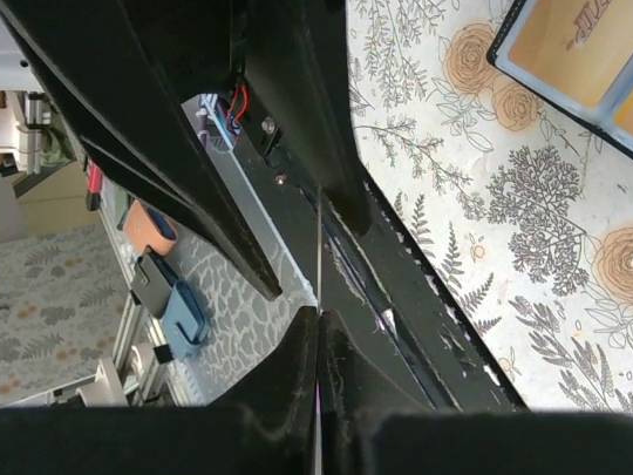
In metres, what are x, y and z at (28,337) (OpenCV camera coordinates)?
(-1.126, 0.390, 1.979)

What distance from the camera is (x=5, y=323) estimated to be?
1.992 meters

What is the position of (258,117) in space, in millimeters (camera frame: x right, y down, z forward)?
(-54, -111, 475)

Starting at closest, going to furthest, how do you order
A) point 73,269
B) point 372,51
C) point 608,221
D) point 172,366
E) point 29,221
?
point 608,221, point 372,51, point 172,366, point 73,269, point 29,221

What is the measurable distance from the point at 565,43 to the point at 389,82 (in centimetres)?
13.2

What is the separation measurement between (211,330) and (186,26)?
1.742 ft

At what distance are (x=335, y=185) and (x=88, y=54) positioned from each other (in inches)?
3.36

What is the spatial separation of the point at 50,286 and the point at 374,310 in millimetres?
2085

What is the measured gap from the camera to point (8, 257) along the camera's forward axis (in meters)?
2.166

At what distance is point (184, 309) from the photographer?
65.0 centimetres

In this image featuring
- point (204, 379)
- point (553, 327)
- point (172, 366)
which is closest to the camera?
point (553, 327)

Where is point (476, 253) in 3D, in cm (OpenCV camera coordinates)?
(10.2, 1.1, 32.1)

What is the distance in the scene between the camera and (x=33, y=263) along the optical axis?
217.2cm

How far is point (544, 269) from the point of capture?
287 millimetres

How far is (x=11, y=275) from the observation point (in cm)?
211.9

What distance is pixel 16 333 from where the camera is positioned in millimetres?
1978

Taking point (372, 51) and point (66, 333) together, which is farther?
point (66, 333)

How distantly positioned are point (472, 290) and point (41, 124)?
4.225 ft

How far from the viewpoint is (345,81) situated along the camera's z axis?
149 mm

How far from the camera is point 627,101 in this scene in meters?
0.230

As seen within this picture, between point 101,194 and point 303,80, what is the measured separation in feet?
2.869

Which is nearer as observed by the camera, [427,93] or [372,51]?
[427,93]

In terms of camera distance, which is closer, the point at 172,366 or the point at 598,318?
the point at 598,318
